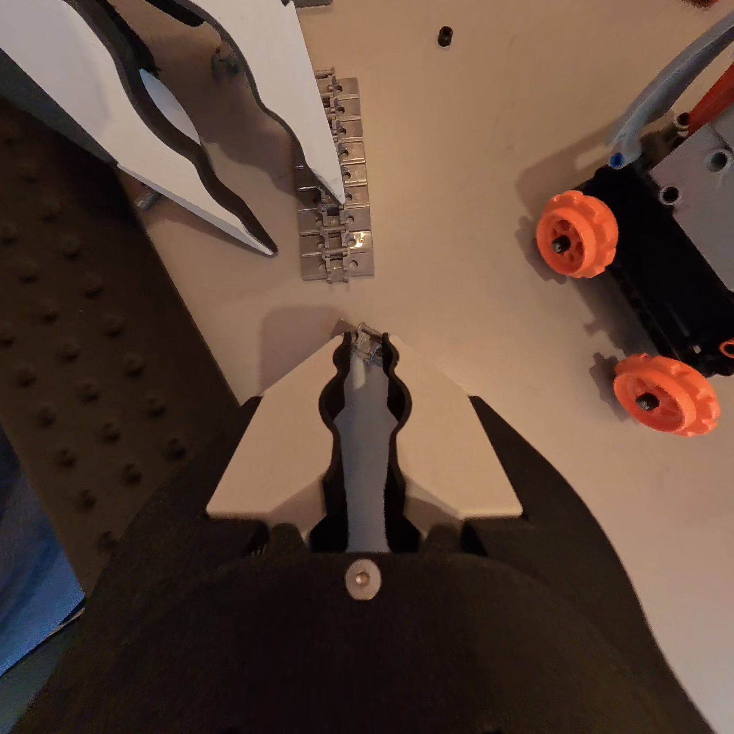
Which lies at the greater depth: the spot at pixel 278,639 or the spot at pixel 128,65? the spot at pixel 128,65
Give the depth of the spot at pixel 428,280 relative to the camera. 6.5 in
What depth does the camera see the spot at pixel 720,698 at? 5.9 in
